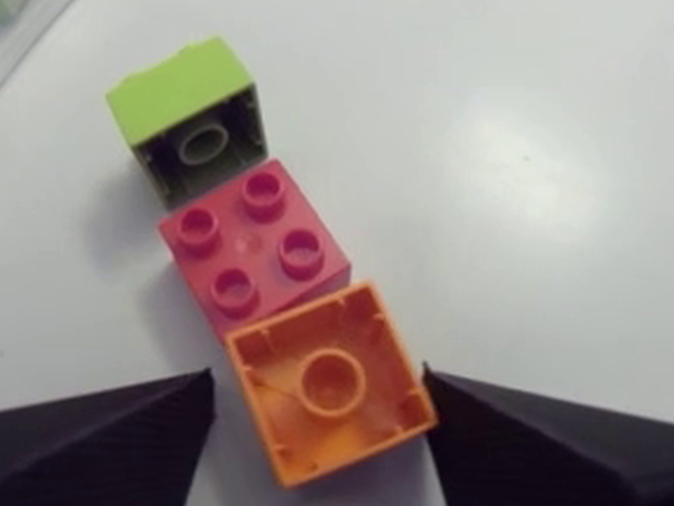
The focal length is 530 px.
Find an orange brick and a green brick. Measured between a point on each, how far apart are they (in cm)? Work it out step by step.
Orange brick: pixel (326, 383), depth: about 10.1 cm
Green brick: pixel (193, 106), depth: about 11.3 cm
Difference across the image: about 6.4 cm
Depth difference = 11.3 - 10.1 = 1.2 cm
Total distance = sqrt(difference across the image^2 + depth difference^2) = sqrt(6.4^2 + 1.2^2) = 6.5 cm
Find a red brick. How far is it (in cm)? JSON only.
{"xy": [256, 249], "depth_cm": 11.2}
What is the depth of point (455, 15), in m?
0.163
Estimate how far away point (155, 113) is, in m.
0.112
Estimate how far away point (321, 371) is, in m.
0.101
